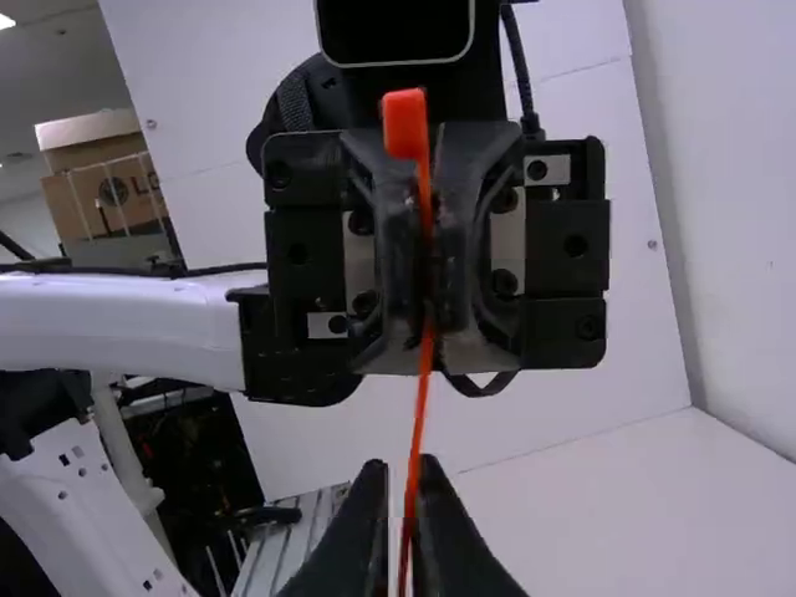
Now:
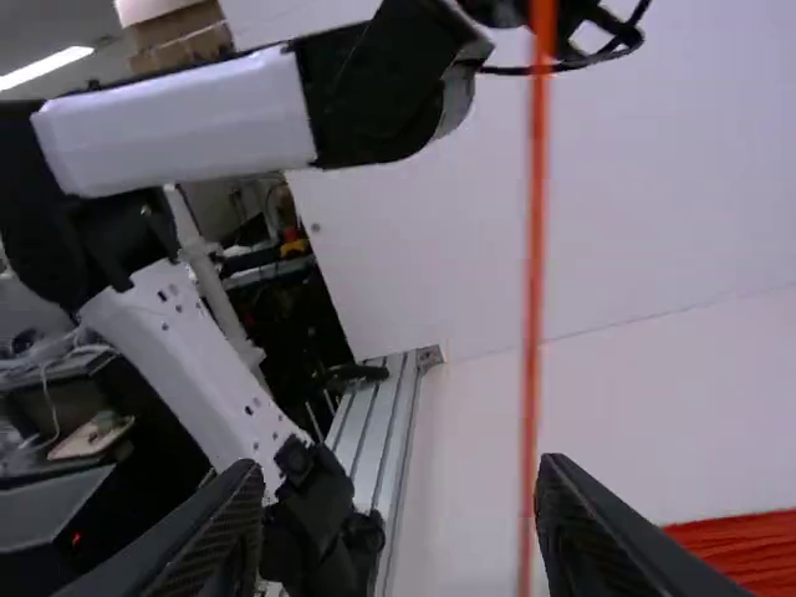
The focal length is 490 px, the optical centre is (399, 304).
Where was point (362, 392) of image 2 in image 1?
[272, 538]
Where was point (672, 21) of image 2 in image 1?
hidden
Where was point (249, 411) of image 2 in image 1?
[148, 585]
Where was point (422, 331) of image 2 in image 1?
[336, 466]
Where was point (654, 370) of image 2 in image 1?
[560, 500]
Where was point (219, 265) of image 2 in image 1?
[118, 392]
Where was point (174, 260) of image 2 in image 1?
[83, 419]
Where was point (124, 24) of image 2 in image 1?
[43, 147]
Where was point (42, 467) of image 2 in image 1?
out of view
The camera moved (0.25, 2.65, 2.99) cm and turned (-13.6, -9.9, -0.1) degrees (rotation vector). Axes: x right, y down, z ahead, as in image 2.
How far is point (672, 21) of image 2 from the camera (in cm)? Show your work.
Same point in image 1: hidden, so can't triangulate
Depth by eye ~ 64.7 cm
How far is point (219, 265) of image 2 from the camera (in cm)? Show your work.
Same point in image 1: (118, 392)
Lens distortion: small
Corrected for the turn = (118, 392) rotated by (13.6, 9.9, 0.1) degrees = (224, 272)
Parallax in y = 272 - 265 = 7 px, too small to triangulate
Depth by eye ~ 179.7 cm
